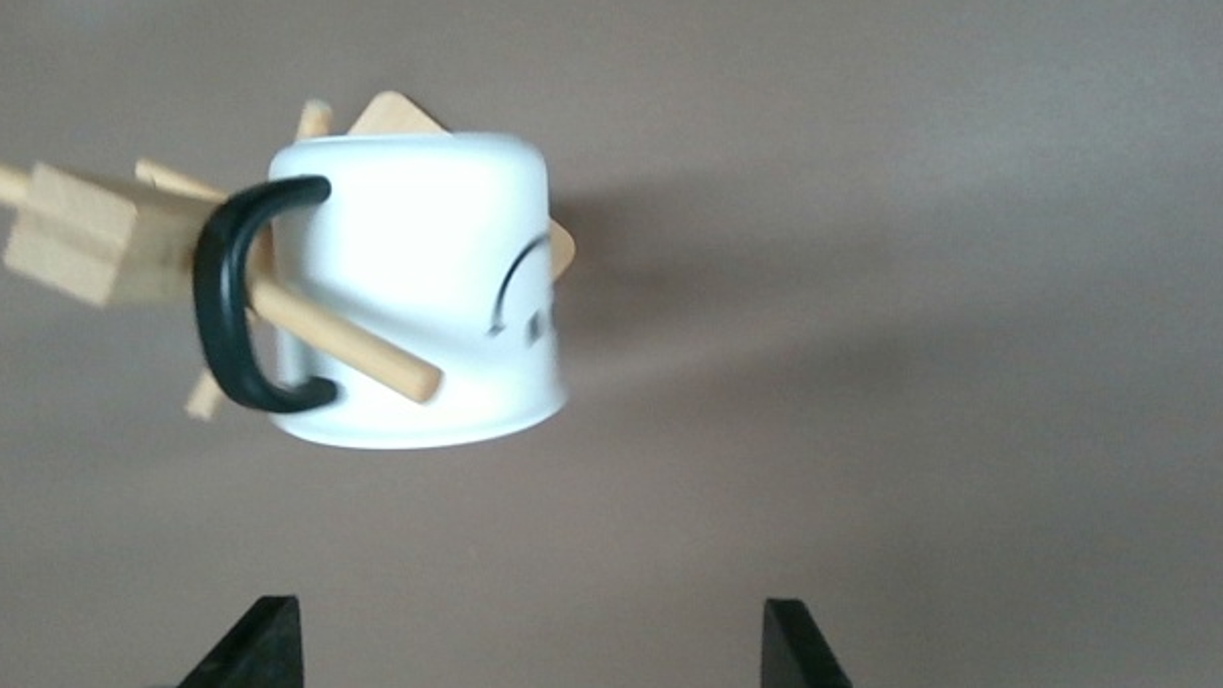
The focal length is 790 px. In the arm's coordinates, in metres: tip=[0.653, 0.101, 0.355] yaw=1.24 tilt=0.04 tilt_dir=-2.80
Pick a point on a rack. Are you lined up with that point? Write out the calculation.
Rack: at (81, 235)
Where the gripper would land: (580, 407)
Error right in the picture ≈ -0.104 m
Error up in the picture ≈ 0.088 m
Picture right, in the arm's axes = (cos(yaw), sin(yaw)) = (cos(1.24), sin(1.24)) = (0.325, 0.946)
Picture up, in the arm's axes = (-sin(yaw), cos(yaw)) = (-0.946, 0.325)
Move = error right * picture right + error up * picture up = -0.104 * (0.325, 0.946) + 0.088 * (-0.946, 0.325) = (-0.117, -0.070) m
New position = tip + move = (0.653, 0.101) + (-0.117, -0.070) = (0.536, 0.031) m
Distance to move = sqrt((-0.117)^2 + (-0.070)^2) = 0.136 m
Lined up (within 0.02 m)? 0.136 >= 0.02, so no
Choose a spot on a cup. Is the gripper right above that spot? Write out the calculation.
Cup: at (417, 296)
Where the gripper would land: (580, 407)
Error right in the picture ≈ -0.036 m
Error up in the picture ≈ 0.073 m
Picture right, in the arm's axes = (cos(yaw), sin(yaw)) = (cos(1.24), sin(1.24)) = (0.325, 0.946)
Picture up, in the arm's axes = (-sin(yaw), cos(yaw)) = (-0.946, 0.325)
Move = error right * picture right + error up * picture up = -0.036 * (0.325, 0.946) + 0.073 * (-0.946, 0.325) = (-0.081, -0.010) m
New position = tip + move = (0.653, 0.101) + (-0.081, -0.010) = (0.572, 0.091) m
Distance to move = sqrt((-0.081)^2 + (-0.010)^2) = 0.082 m
Lined up (within 0.02 m)? 0.082 >= 0.02, so no
